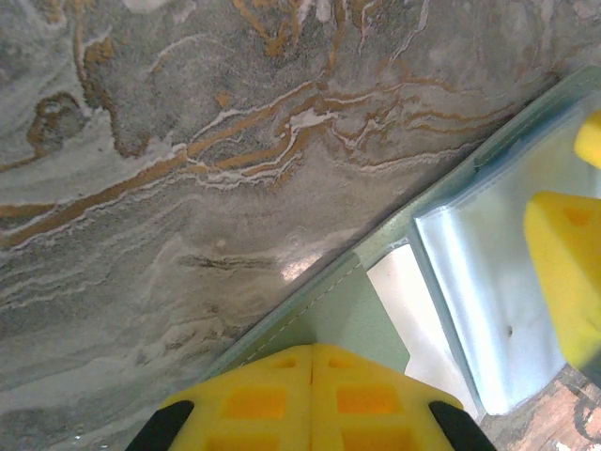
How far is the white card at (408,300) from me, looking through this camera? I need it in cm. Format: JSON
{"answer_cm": 10.5}
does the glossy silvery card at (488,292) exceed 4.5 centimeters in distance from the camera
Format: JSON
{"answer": true}
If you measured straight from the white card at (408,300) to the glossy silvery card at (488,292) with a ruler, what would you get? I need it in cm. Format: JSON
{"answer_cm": 2.5}
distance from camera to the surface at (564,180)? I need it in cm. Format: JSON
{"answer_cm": 11.2}
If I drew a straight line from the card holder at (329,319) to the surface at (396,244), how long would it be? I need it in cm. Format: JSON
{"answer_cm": 2.7}
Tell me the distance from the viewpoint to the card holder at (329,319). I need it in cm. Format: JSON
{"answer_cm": 9.3}
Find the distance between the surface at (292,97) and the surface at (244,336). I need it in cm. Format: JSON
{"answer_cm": 5.4}
